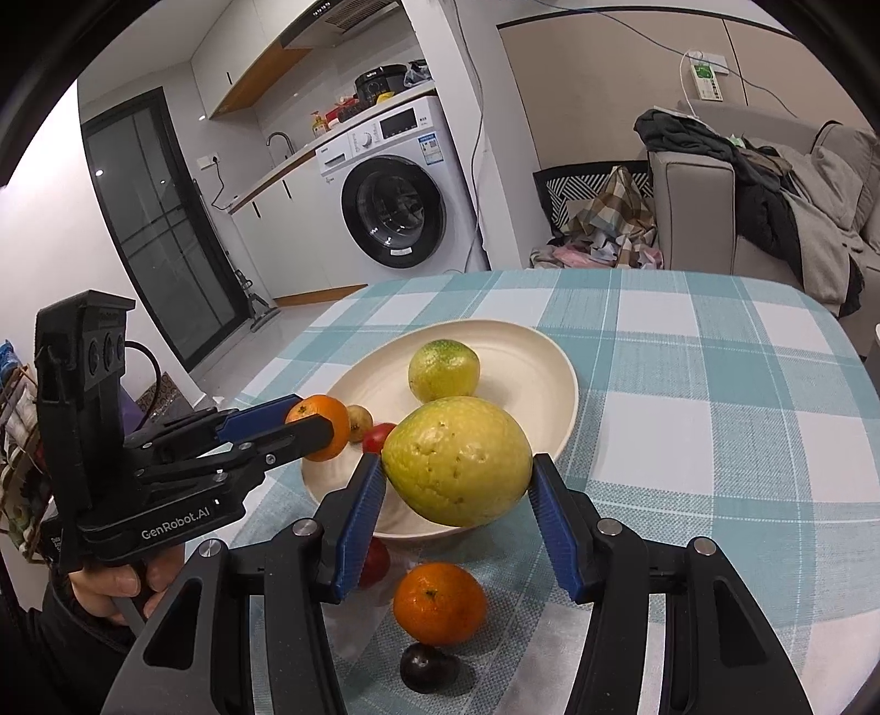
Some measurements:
Q1. Would getting the cream plate near 527,375 to the red tomato near 377,564 involve moving it closer to the camera or farther from the camera?
A. closer
B. farther
A1. A

Q2. In the image, to move the washing machine near 392,175 to the cream plate near 527,375, is the direction down or up?
A. up
B. down
A2. B

Q3. To bring the red tomato near 377,564 to the cream plate near 527,375, is the motion to the right or to the left in the image?
A. right
B. left
A3. A

Q4. For the red tomato near 377,564 to reach the yellow-green fruit near 456,460, which depth direction relative to the camera is needed: farther or closer?
A. closer
B. farther
A4. A

Q5. To place the cream plate near 527,375 at the washing machine near 392,175, which direction across the image would it travel, left or right?
A. right
B. left
A5. B

